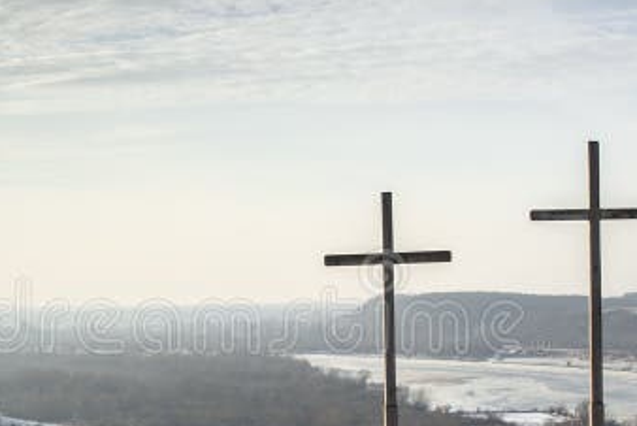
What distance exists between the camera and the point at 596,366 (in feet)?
46.8

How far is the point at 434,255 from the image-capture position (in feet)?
47.7

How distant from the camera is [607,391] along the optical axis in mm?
79004

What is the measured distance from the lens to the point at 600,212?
14636 millimetres

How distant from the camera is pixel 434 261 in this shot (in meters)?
14.6

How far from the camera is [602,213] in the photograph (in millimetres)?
14635
